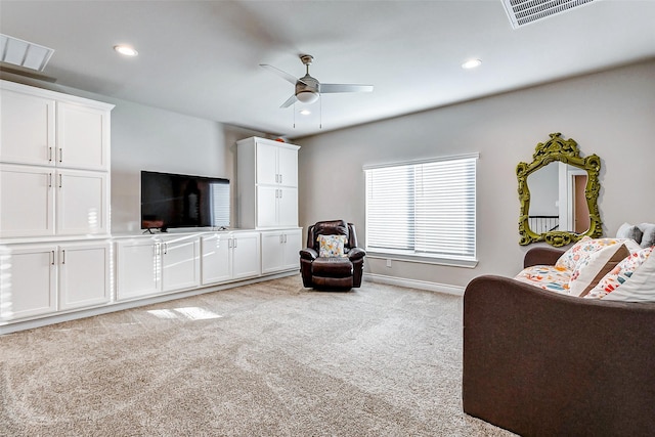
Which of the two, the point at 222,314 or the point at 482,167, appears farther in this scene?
the point at 482,167

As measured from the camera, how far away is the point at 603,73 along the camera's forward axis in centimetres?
346

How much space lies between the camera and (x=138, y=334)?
122 inches

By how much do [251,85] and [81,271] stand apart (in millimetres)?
2809

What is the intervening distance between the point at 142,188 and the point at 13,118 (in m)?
1.39

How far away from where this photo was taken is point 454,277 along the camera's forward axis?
4.55m

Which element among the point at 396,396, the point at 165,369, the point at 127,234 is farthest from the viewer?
the point at 127,234

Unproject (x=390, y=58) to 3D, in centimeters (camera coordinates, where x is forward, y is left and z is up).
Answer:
(315, -61, 156)

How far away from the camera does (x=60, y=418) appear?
181cm

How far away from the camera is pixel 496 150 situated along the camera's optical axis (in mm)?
4199

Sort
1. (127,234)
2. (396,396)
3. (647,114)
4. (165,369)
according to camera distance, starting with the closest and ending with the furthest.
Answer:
(396,396), (165,369), (647,114), (127,234)

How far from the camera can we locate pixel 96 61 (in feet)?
10.5

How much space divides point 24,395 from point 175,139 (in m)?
3.67

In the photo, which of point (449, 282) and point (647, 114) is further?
point (449, 282)

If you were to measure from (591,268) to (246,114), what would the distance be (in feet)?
14.9

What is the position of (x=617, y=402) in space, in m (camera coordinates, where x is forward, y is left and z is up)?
(1.42, -1.27, -0.81)

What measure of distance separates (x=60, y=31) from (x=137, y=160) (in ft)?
6.49

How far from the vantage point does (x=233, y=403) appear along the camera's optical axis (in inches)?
76.1

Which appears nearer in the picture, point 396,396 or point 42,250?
point 396,396

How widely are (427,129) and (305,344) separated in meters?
3.56

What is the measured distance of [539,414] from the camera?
5.20ft

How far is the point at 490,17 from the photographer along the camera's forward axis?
8.18 ft

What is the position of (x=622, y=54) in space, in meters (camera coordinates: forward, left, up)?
(3.09, -2.83, 1.57)
